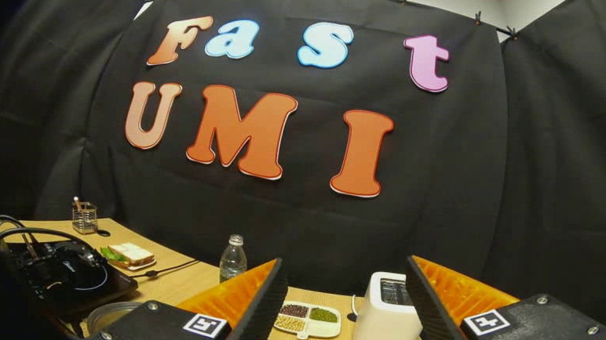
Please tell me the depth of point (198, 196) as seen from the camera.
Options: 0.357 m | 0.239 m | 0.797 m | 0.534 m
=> 0.797 m
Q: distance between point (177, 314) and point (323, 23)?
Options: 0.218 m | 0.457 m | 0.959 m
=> 0.959 m
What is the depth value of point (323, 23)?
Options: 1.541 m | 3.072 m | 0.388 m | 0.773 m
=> 0.773 m
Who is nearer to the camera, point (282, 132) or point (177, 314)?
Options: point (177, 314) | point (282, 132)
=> point (177, 314)
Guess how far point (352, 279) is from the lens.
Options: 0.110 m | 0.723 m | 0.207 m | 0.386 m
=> 0.723 m
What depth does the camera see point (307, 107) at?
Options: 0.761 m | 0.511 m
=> 0.761 m
